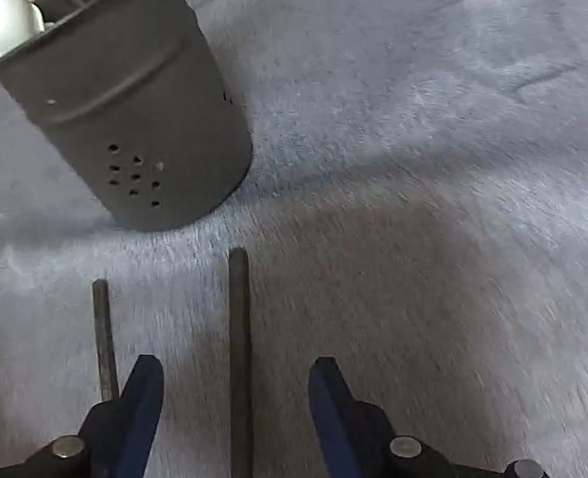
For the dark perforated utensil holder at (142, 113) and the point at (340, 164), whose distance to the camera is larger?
the point at (340, 164)
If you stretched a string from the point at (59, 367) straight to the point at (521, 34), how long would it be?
approx. 0.285 m
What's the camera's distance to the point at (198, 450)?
approx. 0.138 m
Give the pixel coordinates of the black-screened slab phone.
not in view
